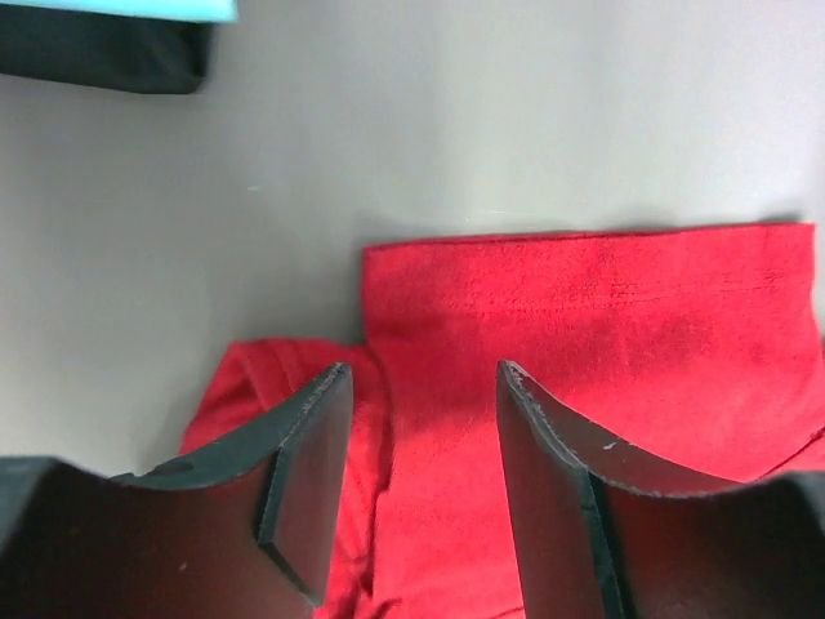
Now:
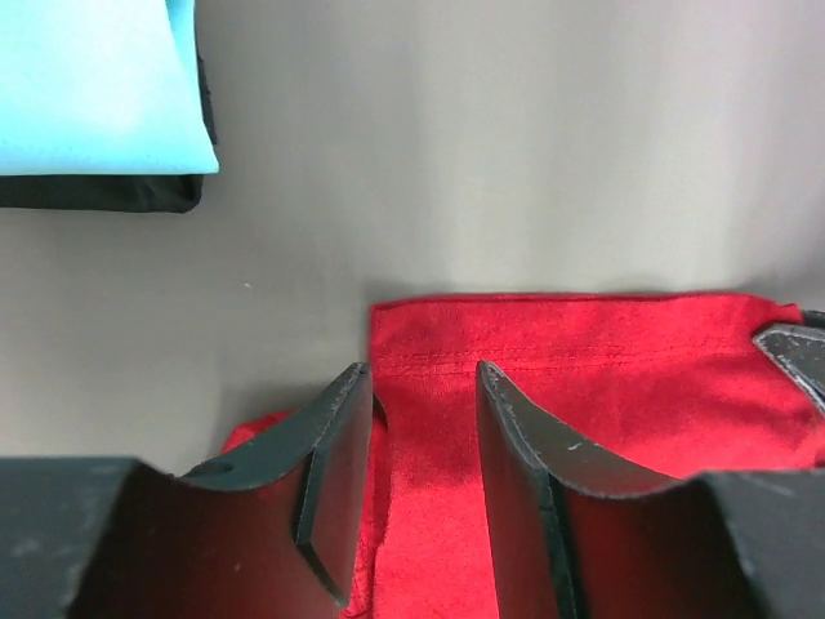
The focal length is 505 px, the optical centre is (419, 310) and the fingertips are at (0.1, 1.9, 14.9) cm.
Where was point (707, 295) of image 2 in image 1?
[716, 230]
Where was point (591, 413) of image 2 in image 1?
[596, 353]
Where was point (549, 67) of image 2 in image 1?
out of view
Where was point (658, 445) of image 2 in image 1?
[668, 386]
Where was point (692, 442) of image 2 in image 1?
[703, 383]
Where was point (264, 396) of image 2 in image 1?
[260, 316]
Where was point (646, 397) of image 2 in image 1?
[654, 337]
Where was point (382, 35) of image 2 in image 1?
out of view
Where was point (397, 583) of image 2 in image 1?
[399, 526]
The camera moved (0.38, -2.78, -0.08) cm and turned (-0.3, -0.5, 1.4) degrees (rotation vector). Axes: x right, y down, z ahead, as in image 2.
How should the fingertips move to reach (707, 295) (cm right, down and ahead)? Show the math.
In image 1: (716, 230)
Lens distortion: small
Corrected for the turn = (716, 230) rotated by (0.3, 0.5, -1.4) degrees = (720, 220)
Disparity in y = 220 - 295 = -75 px
Pixels from centre = 220 - 310 = -90 px
Depth = (focal length * move down - pixels from centre * move ahead) / disparity = (505 * (-2.78) - (-90) * (-0.08)) / (-75) = (-1403.9 - 7.2) / (-75) = -1411.1 / (-75) = 18.8 cm
Right of the camera = (x - centre x) * depth / focal length = (707 - 419) * 18.8 / 505 = 10.7 cm
Down from the camera = (y - centre y) * depth / focal length = (295 - 310) * 18.8 / 505 = -0.6 cm
From the fingertips = (right, down, depth) - fingertips = (10.7, -0.6, 18.8) - (0.1, 1.9, 14.9) = (10.6, -2.5, 3.9) cm
Between the fingers? no
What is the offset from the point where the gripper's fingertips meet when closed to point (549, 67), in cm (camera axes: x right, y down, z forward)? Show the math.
In image 1: out of view, so can't triangulate
Depth by eye ~ 15.1 cm
Right of the camera = (x - centre x) * depth / focal length = (549 - 419) * 15.1 / 505 = 3.9 cm
Down from the camera = (y - centre y) * depth / focal length = (67 - 310) * 15.1 / 505 = -7.3 cm
From the fingertips = (right, down, depth) - fingertips = (3.9, -7.3, 15.1) - (0.1, 1.9, 14.9) = (3.8, -9.2, 0.2) cm
Between the fingers? no
